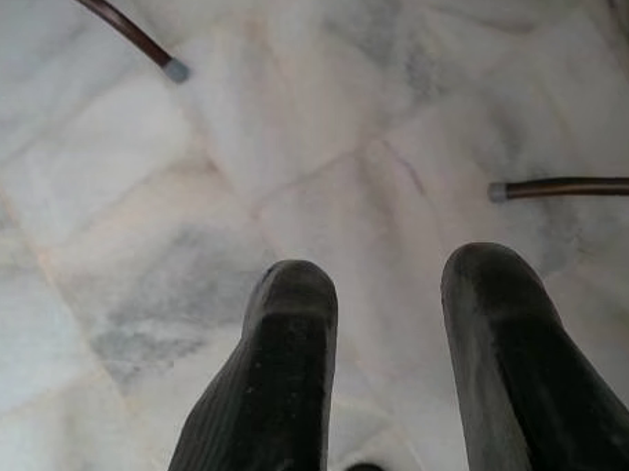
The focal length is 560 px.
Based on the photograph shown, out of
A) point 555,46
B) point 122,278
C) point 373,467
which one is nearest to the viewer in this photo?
point 373,467

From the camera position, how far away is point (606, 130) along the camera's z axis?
0.77 m

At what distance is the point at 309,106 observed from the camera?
2.525ft

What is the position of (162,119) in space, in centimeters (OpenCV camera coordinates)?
(-20.4, -15.6, 77.4)

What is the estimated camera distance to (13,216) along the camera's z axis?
74.4 cm

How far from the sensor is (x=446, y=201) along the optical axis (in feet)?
2.36

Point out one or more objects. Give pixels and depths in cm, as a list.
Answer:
- floor tiles [116,193]: 74.4 cm

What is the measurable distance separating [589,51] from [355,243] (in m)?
0.47

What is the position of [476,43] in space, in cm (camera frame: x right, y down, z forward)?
(23.8, -28.1, 80.8)

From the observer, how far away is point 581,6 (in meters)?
0.83

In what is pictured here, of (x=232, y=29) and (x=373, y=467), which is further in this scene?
(x=232, y=29)

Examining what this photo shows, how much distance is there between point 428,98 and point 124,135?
16.32 inches

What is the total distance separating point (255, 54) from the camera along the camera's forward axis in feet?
2.63

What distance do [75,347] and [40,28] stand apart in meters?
0.48

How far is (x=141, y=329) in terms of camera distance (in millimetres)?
690

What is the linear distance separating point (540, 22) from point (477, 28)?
0.10 m

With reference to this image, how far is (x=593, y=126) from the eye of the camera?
2.519ft

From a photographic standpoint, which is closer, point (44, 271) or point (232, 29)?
point (44, 271)
